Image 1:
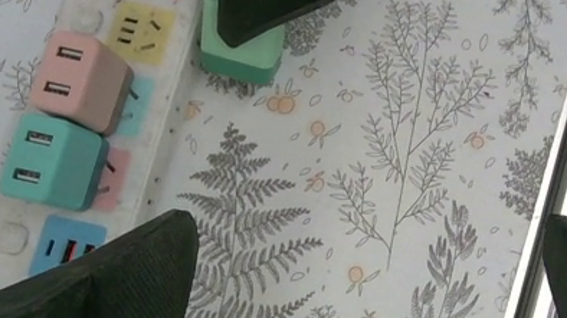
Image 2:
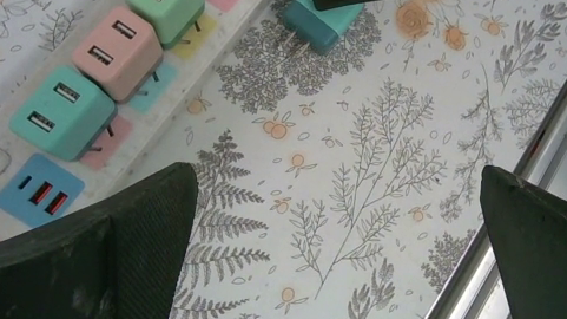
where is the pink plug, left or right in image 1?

left

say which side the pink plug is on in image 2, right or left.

left

